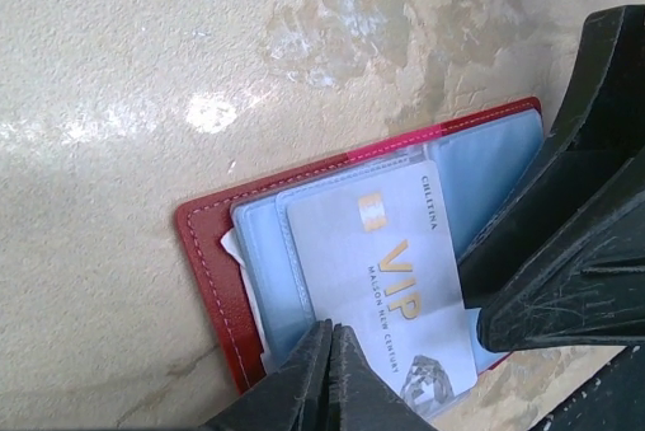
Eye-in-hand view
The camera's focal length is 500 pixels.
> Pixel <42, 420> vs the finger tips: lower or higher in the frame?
lower
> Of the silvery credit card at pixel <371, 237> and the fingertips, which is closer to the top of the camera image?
the silvery credit card at pixel <371, 237>
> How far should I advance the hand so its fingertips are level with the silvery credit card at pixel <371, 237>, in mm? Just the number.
26
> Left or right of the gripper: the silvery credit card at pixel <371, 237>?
right
